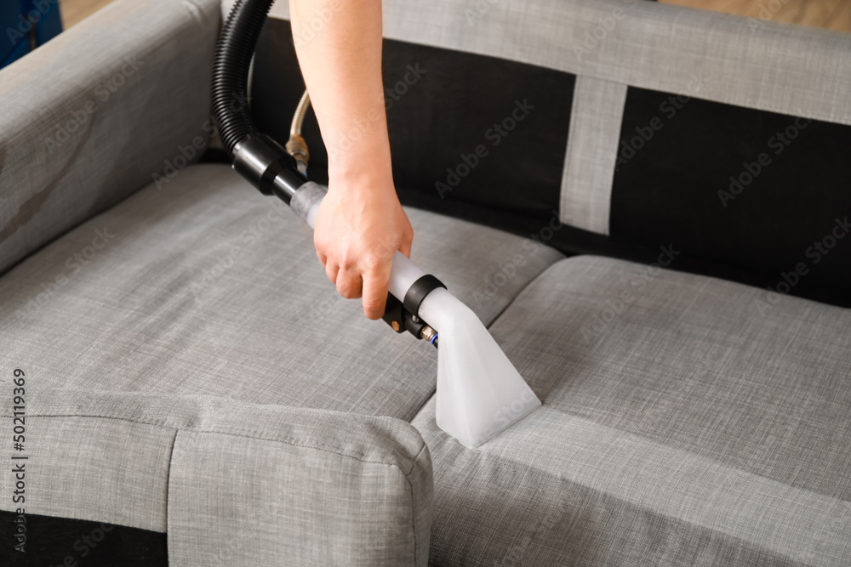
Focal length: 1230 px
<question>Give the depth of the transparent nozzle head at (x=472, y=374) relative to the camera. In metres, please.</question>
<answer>Roughly 0.984 metres.</answer>
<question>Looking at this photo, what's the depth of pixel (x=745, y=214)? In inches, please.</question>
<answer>Maybe 45.8 inches.</answer>
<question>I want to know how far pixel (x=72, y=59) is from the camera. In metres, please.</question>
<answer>It's about 1.209 metres away.</answer>
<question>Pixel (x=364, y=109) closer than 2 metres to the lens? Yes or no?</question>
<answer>yes</answer>
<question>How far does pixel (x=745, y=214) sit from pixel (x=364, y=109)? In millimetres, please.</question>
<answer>Roughly 408 millimetres in a straight line.</answer>
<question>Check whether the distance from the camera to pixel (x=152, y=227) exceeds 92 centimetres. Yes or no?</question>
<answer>yes</answer>
